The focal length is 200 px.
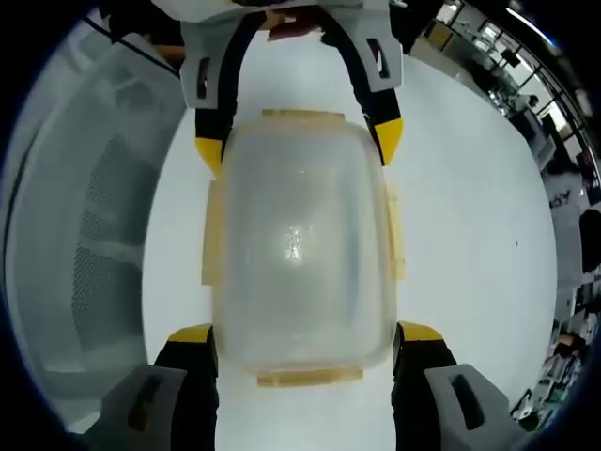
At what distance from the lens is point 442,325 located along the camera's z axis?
17.2 centimetres

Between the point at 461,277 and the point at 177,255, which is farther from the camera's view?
the point at 461,277

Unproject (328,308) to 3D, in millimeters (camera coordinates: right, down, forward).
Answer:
(15, 48, 115)

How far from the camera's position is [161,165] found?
18.8 cm

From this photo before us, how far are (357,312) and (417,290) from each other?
0.361ft

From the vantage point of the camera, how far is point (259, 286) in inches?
4.55

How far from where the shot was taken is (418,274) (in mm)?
183

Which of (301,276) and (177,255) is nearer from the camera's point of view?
(301,276)

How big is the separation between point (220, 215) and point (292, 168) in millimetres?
59

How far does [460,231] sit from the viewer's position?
20.3 centimetres

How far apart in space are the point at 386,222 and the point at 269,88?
0.239m

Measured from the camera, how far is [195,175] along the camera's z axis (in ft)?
0.606

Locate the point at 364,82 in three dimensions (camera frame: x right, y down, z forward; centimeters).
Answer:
(3.5, -8.5, 8.7)

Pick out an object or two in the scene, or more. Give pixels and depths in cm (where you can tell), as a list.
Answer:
- chair (94, 244)
- container (299, 254): 12.3 cm

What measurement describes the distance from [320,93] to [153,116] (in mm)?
234

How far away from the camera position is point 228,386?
0.140m

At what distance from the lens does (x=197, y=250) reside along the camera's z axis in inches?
6.63

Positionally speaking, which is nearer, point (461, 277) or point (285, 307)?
point (285, 307)
